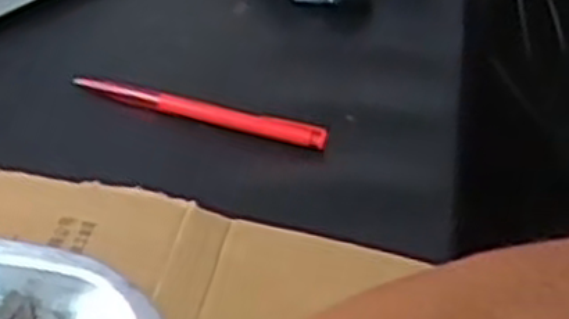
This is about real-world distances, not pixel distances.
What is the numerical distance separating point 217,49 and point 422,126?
5.37 inches

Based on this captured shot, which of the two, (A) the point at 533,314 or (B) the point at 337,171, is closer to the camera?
(A) the point at 533,314

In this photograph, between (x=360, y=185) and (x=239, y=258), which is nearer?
(x=239, y=258)

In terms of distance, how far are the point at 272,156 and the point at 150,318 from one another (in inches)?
7.04

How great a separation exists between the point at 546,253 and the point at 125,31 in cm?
31.2

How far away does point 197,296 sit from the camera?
435mm

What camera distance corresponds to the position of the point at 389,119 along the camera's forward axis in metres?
0.574

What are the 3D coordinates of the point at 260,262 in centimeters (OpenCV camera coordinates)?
(-1.1, 4.6, 45.4)

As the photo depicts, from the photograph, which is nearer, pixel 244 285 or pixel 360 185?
pixel 244 285

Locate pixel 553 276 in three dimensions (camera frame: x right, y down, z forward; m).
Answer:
(0.095, 0.041, 0.359)

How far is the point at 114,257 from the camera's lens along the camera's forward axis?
446 millimetres

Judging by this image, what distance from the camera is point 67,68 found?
0.562 metres

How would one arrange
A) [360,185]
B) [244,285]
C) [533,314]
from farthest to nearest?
[360,185] → [244,285] → [533,314]

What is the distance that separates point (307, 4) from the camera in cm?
65.3

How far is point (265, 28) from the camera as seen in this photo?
0.636 meters

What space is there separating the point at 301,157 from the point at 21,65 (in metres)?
0.168

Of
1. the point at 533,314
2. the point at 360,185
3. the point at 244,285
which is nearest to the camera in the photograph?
the point at 533,314

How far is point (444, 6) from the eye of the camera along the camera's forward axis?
0.691 metres

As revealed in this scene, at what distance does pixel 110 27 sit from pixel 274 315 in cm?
23.7

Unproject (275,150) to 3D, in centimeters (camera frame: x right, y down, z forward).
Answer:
(-0.5, -0.5, 54.1)

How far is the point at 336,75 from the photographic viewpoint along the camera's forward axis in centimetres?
59.0

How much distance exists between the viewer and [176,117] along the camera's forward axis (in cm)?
55.0

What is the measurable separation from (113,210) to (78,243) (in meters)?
0.026
